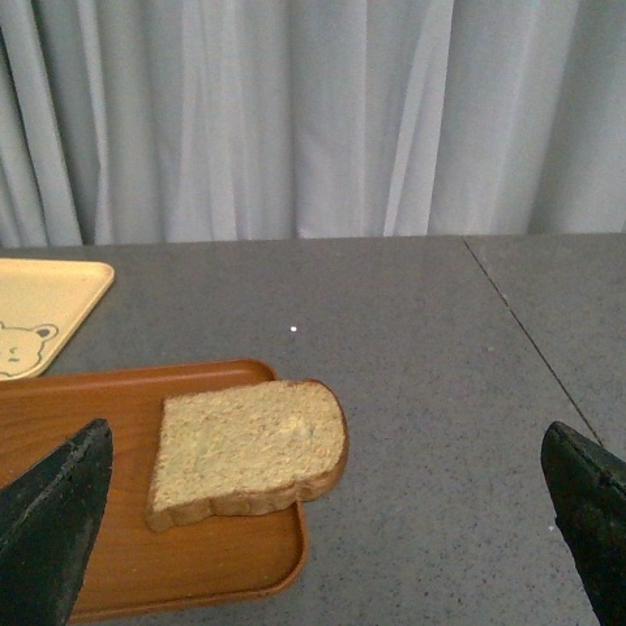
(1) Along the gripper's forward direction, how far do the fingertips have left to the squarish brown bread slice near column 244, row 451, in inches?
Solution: 7.8 inches.
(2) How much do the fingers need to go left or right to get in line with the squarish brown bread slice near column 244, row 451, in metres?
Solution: Left by 0.037 metres.
